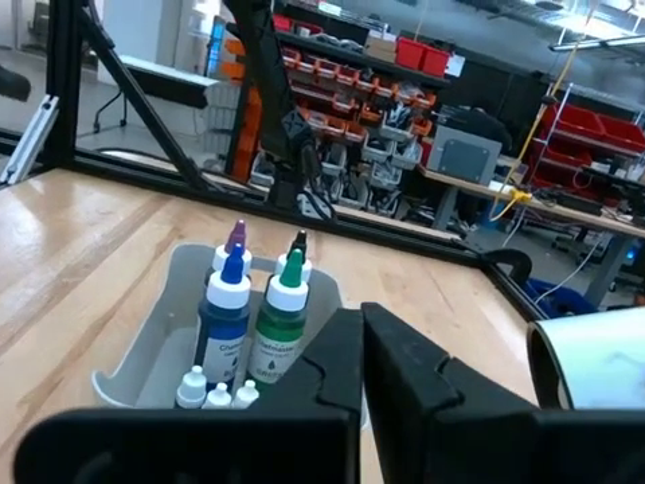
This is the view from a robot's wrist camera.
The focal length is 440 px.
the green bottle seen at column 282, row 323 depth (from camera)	29 centimeters
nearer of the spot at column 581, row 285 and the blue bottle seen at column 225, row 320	the blue bottle seen at column 225, row 320
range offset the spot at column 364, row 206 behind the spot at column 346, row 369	226 centimeters
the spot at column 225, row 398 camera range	27 centimeters
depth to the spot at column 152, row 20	408 centimeters
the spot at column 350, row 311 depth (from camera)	10 centimeters
